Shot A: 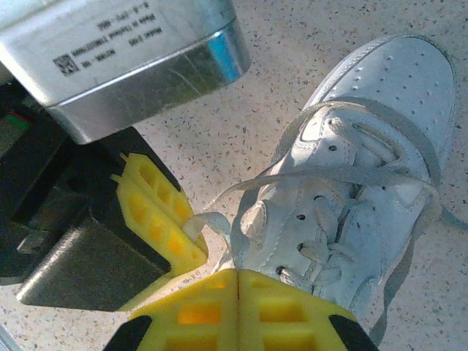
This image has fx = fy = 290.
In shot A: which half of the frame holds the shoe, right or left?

Right.

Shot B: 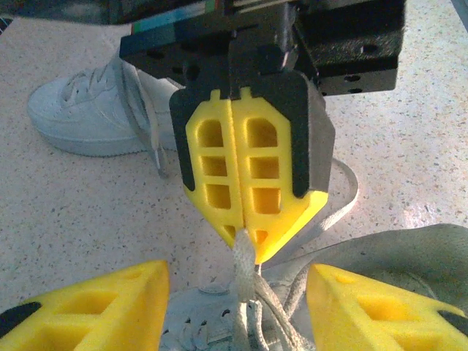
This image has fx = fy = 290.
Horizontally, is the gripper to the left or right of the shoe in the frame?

Right.

